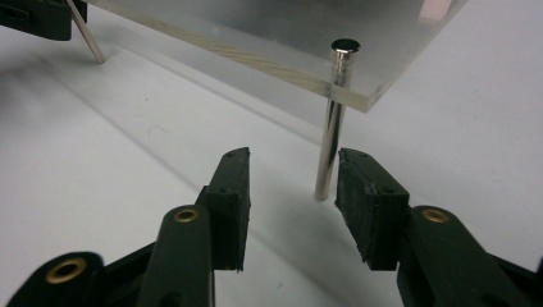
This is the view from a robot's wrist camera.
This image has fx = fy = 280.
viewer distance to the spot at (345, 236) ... 11.5 cm
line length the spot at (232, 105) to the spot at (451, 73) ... 12.7 cm
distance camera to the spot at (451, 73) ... 15.5 cm
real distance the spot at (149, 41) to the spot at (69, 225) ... 16.0 cm
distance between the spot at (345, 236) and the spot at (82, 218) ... 13.1 cm
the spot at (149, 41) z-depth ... 23.4 cm
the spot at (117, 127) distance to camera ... 17.8 cm
